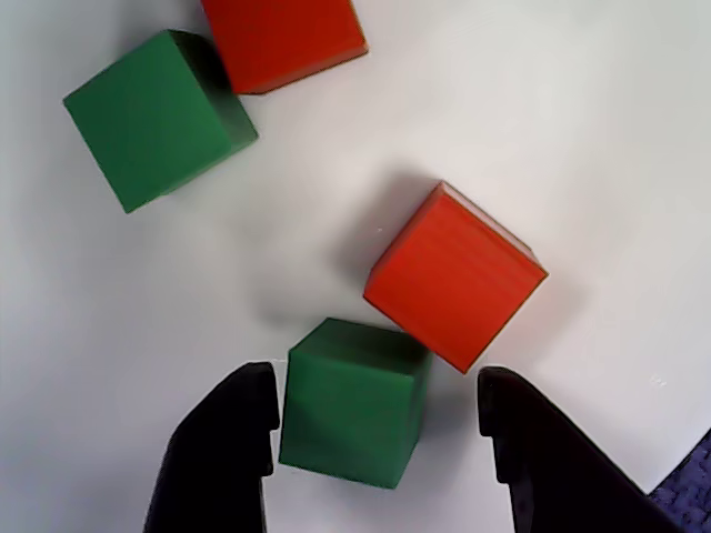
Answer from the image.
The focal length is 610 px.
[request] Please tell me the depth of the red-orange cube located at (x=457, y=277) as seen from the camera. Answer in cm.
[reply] That's 9.9 cm.
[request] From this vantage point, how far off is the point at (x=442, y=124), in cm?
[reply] Depth: 11.2 cm.
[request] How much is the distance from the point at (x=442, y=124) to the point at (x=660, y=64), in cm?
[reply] They're about 4.7 cm apart.
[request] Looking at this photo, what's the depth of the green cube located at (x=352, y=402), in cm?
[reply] 10.2 cm.
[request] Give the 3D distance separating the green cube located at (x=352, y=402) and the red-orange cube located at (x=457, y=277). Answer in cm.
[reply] Roughly 2.8 cm in a straight line.
